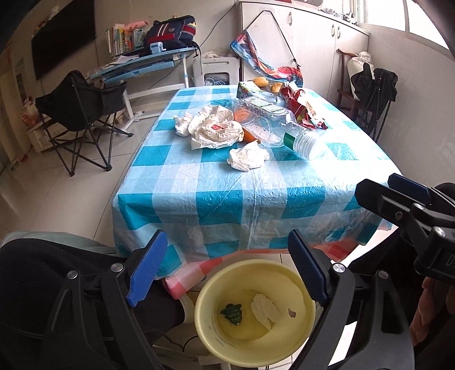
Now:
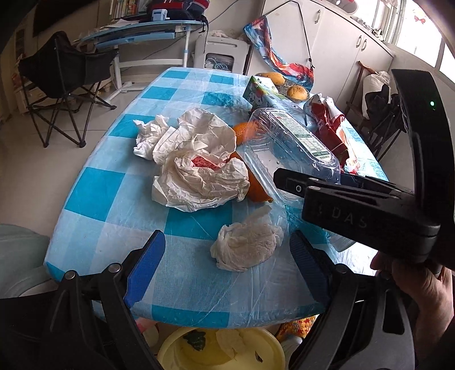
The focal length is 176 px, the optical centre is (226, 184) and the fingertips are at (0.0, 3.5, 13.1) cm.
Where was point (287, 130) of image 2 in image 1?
[255, 105]
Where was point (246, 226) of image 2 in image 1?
[245, 148]
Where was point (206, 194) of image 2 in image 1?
[221, 140]
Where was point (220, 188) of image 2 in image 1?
[228, 134]
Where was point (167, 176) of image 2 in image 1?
[199, 135]
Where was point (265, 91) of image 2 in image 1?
[248, 89]
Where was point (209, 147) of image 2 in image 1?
[219, 121]
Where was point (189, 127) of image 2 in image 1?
[206, 114]
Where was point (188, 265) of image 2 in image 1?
[215, 171]
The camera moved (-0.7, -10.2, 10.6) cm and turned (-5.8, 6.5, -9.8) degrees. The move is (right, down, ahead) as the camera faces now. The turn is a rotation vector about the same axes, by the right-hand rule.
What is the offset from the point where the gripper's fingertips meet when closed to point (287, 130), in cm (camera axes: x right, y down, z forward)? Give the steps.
Match in image 1: (255, 105)
Lens distortion: too large to triangulate
Estimated depth: about 14.9 cm
Right of the camera: about 5.6 cm
Down from the camera: about -5.0 cm
Offset = (right, down, depth) - fingertips = (5.6, -5.0, 14.9) - (0.0, 3.5, 13.1) = (5.6, -8.5, 1.8) cm
Between the fingers? no
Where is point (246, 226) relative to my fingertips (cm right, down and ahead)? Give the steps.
Match in image 1: (245, 148)
Lens distortion: small
With the camera's turn undone = (245, 148) rotated by (5.8, -6.5, 9.8) degrees = (233, 132)
Parallax in y = 132 - 226 = -94 px
Pixels from centre = 132 - 184 = -52 px
Depth = (focal length * move down - pixels from centre * move ahead) / parallax = (176 * (-10.2) - (-52) * 10.6) / (-94) = (-1795.2 - (-551.2)) / (-94) = -1244 / (-94) = 13.2 cm
Right of the camera = (x - centre x) * depth / focal length = (246 - 226) * 13.2 / 176 = 1.5 cm
Down from the camera = (y - centre y) * depth / focal length = (226 - 184) * 13.2 / 176 = 3.1 cm
Offset = (right, down, depth) - fingertips = (1.5, 3.1, 13.2) - (0.0, 3.5, 13.1) = (1.5, -0.4, 0.1) cm
Between the fingers? yes
